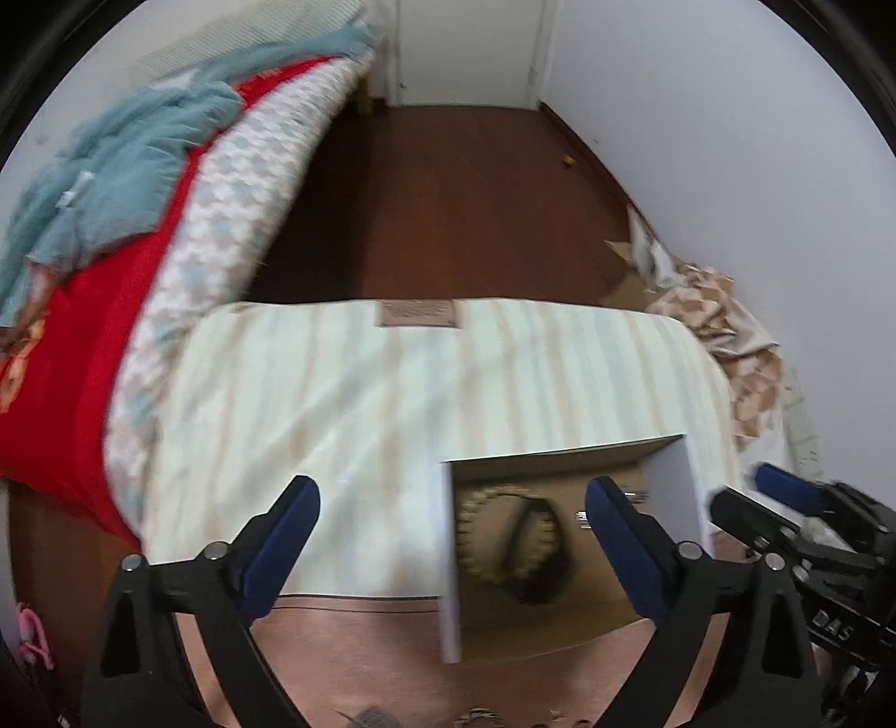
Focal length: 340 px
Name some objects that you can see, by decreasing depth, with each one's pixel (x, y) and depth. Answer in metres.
1. striped cloth: [261, 396], 0.271 m
2. black strap: [541, 587], 0.214 m
3. open cardboard box: [479, 621], 0.206 m
4. silver metal object: [215, 550], 0.064 m
5. silver metal object: [689, 550], 0.063 m

